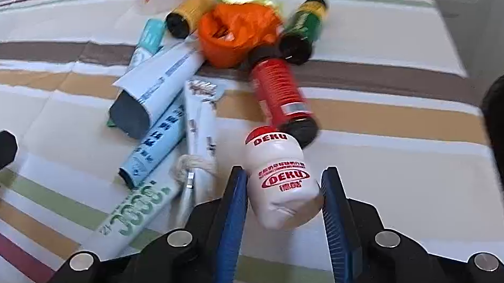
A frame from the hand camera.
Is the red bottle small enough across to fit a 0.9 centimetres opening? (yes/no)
no
